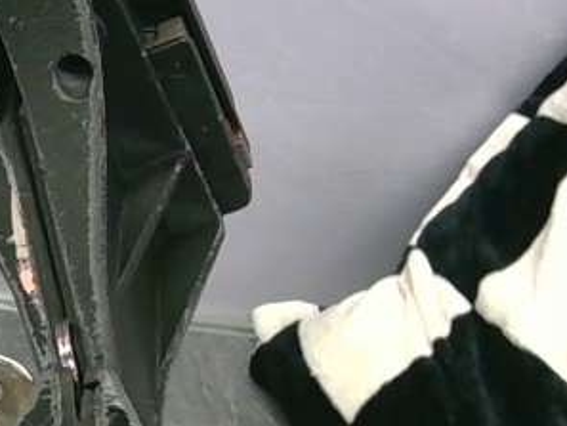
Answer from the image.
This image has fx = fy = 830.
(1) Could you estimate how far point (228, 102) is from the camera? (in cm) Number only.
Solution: 21.2
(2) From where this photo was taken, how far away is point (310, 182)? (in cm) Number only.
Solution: 80.9
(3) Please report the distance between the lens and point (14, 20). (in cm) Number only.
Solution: 15.7
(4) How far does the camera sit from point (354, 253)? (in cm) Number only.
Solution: 87.4
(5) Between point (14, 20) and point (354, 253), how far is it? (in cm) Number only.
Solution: 73.0
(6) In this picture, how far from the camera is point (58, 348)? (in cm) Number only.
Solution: 15.3
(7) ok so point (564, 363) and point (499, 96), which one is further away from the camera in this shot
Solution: point (499, 96)
